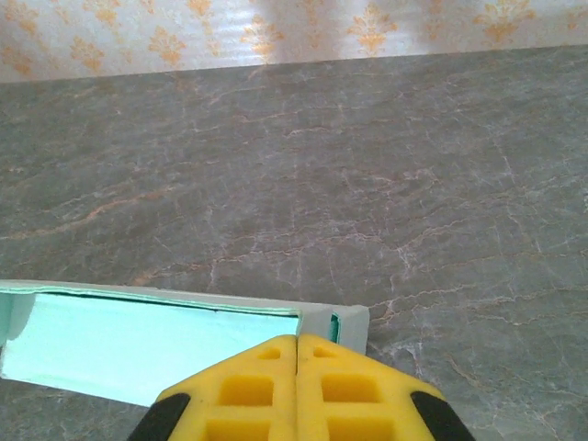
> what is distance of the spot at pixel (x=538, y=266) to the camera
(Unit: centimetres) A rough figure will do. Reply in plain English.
It's roughly 24 cm from the lens.
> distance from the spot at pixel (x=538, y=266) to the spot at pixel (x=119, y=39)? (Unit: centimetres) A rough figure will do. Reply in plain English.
Around 58 cm.
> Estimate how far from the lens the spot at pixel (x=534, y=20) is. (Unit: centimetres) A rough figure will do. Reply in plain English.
Maybe 39 cm.
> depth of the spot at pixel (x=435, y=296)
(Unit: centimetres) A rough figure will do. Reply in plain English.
The camera is 24 cm from the spot at pixel (x=435, y=296).
